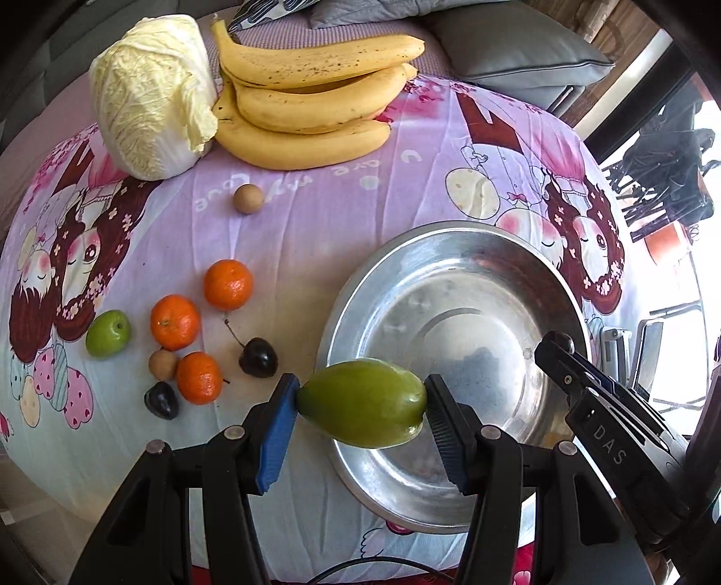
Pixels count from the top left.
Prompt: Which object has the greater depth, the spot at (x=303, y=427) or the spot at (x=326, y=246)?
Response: The spot at (x=326, y=246).

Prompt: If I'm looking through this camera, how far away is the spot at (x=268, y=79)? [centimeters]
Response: About 14.8 cm.

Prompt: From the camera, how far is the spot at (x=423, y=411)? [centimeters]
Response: About 10.3 cm.

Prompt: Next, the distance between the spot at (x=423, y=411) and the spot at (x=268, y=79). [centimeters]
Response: About 24.0 cm.

